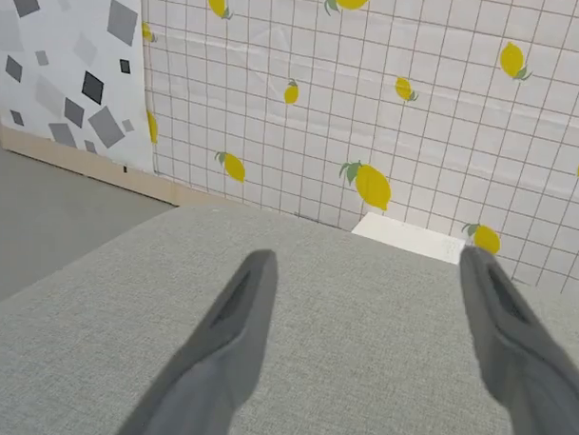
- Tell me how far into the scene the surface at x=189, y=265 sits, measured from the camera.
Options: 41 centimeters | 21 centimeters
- 41 centimeters
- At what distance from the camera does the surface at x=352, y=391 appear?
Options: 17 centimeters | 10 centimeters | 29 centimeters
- 29 centimeters
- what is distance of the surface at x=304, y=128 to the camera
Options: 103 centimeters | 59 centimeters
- 103 centimeters
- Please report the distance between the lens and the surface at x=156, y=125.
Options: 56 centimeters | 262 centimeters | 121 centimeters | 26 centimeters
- 121 centimeters
